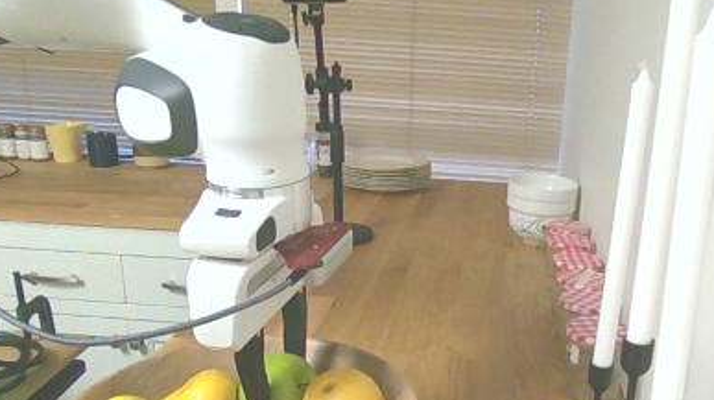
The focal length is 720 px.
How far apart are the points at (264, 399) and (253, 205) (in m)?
0.189
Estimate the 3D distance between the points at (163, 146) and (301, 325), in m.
0.222
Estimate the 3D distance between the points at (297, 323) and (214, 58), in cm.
27.8
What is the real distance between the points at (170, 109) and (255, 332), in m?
0.199
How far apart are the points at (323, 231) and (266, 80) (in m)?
0.206
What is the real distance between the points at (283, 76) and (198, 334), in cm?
21.7
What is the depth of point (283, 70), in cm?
55.9
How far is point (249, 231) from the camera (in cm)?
56.1
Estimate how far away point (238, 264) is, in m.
0.562
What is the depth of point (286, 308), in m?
0.714
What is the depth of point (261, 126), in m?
0.562
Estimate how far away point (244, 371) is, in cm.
64.1
